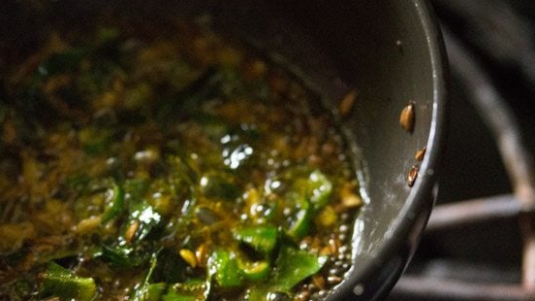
The real-world distance between the green chili piece at (294,267) and pixel (207,166) is approximately 3.3 cm.
As the crow flies, pixel (261,100) to pixel (309,201) is 3.1 cm.
The depth of the green chili piece at (294,267) is 24.4 cm.
In this image, the depth of pixel (72,194) is roughly 25.9 cm.
Pixel (309,201) has a depth from the camera of 25.6 cm.
